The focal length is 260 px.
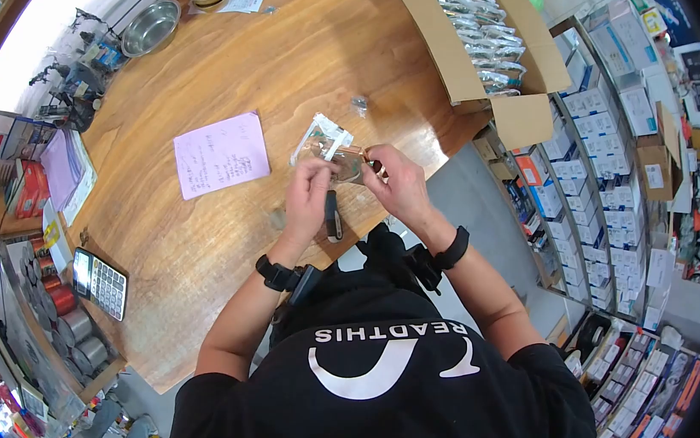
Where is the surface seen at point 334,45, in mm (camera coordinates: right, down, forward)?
(-31, -370, 473)

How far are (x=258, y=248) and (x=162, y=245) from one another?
0.722 feet

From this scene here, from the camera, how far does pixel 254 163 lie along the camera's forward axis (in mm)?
463

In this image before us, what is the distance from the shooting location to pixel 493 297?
0.304 metres

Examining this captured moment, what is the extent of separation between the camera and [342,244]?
0.503 m

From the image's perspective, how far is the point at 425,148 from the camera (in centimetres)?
51.7

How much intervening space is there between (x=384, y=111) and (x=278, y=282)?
37.9cm

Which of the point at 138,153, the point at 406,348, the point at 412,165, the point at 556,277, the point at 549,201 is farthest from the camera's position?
the point at 556,277

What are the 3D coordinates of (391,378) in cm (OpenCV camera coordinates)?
(3.6, 13.5, 19.2)

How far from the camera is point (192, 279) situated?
1.522 ft

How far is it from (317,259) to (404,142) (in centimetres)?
29.1

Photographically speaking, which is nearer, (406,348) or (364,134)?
(406,348)

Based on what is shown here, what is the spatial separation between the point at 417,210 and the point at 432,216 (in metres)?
0.026

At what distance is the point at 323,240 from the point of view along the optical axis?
493mm

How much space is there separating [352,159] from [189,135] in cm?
34.4

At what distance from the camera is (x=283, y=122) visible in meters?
0.472

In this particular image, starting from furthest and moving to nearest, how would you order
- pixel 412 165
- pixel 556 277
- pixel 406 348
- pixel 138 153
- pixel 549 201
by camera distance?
pixel 556 277 → pixel 549 201 → pixel 138 153 → pixel 412 165 → pixel 406 348

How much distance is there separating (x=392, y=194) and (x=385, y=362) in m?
0.196

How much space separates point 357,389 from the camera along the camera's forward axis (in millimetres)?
183

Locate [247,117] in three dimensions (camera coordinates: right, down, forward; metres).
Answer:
(-0.195, -0.194, 0.449)

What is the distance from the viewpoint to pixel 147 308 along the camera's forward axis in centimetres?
44.7

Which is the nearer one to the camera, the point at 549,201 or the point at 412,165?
the point at 412,165

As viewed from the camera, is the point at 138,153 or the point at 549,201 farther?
the point at 549,201
